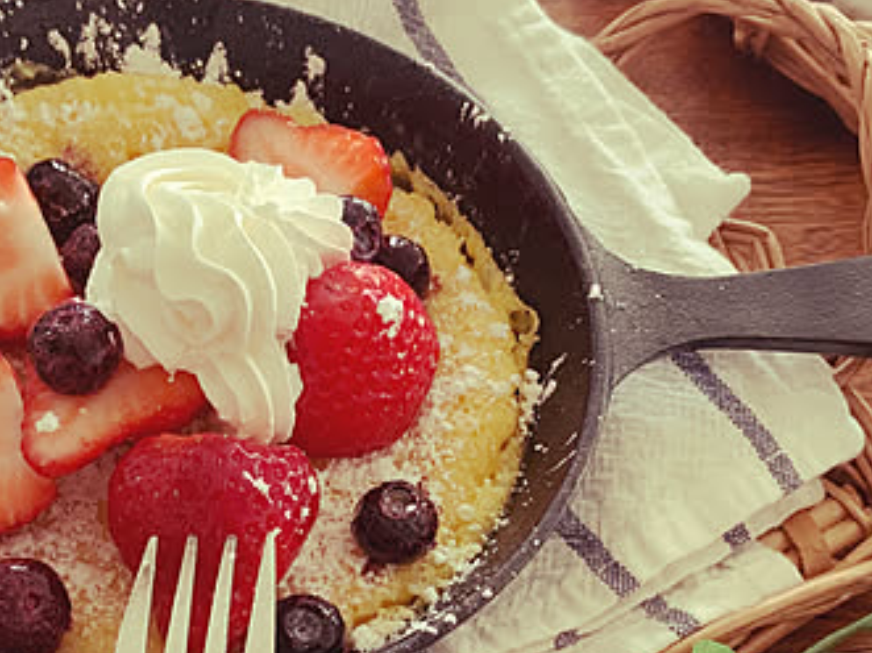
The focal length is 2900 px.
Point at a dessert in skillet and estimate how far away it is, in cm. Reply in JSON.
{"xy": [140, 369], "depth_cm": 49.5}
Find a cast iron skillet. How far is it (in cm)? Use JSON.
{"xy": [362, 96], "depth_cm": 54.8}
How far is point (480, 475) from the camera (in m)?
0.507
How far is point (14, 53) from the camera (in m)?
0.539
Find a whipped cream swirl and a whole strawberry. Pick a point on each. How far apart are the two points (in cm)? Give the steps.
Whipped cream swirl: pixel (214, 275), depth: about 48.4 cm
Whole strawberry: pixel (212, 514), depth: about 46.7 cm
Difference across the image: about 3.9 cm
Depth difference = 48.4 - 46.7 = 1.7 cm
Straight-line distance = sqrt(difference across the image^2 + depth difference^2) = sqrt(3.9^2 + 1.7^2) = 4.3 cm
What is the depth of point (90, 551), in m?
0.487
